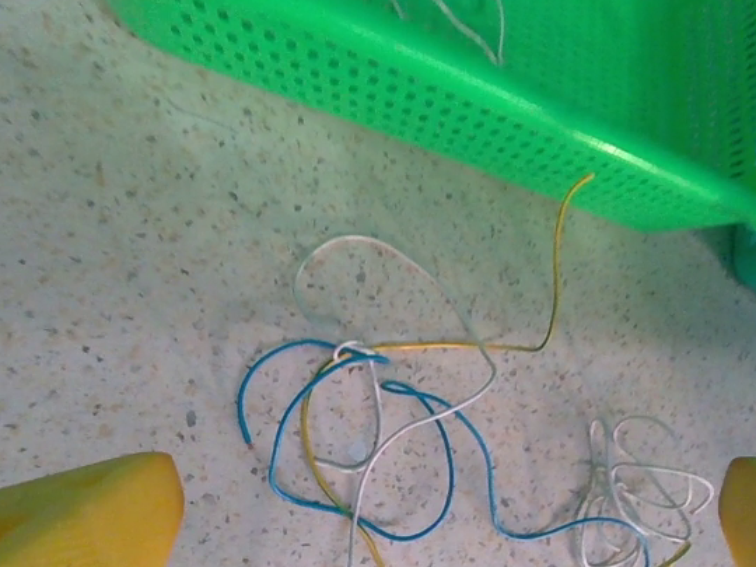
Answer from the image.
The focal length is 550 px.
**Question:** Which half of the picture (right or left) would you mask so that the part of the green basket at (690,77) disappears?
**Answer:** right

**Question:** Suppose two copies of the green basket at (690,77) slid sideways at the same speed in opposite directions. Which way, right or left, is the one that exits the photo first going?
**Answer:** right

